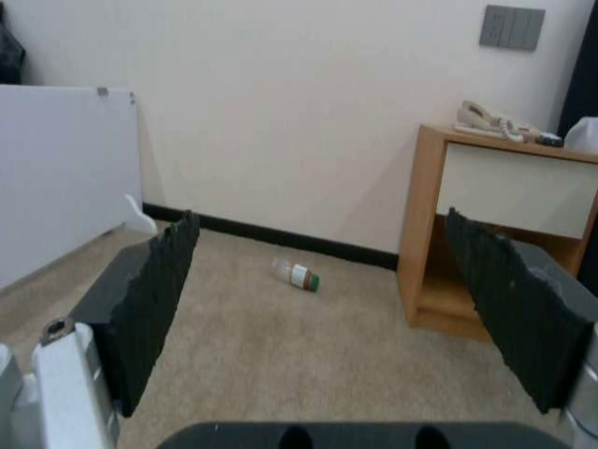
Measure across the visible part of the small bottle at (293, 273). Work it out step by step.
True size ~ 18.0 cm
Edge pixels: (272, 264), (318, 284)
Apparent size = sqrt((318 - 272)**2 + (284 - 264)**2) = 50 px
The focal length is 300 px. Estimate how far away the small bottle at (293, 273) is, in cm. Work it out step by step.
Depth = focal length * true size / apparent size = 300 * 18.0 / 50 = 108.0 cm
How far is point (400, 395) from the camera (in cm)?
70.6
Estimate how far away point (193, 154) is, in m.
1.231
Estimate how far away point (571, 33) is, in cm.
92.6
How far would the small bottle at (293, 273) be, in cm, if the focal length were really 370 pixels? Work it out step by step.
Depth = focal length * true size / apparent size = 370 * 18.0 / 50 = 133.2 cm
